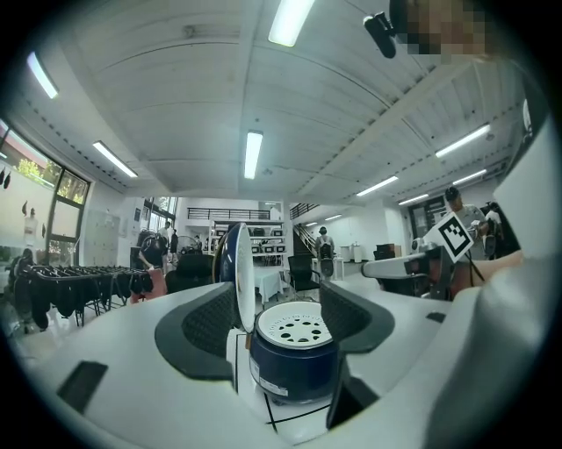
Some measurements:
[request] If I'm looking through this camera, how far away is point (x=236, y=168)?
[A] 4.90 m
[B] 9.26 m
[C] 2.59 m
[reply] C
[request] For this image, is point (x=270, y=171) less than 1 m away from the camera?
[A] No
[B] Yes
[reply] A
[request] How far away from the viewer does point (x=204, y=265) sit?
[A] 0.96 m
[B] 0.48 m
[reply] A
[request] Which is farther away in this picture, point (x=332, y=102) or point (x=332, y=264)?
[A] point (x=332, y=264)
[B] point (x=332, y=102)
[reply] A
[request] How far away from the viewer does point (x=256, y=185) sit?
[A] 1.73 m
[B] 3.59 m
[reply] B
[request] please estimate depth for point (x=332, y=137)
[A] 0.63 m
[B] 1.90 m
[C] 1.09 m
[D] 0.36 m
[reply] B
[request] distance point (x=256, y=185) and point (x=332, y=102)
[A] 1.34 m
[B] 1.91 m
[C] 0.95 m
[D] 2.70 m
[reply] D
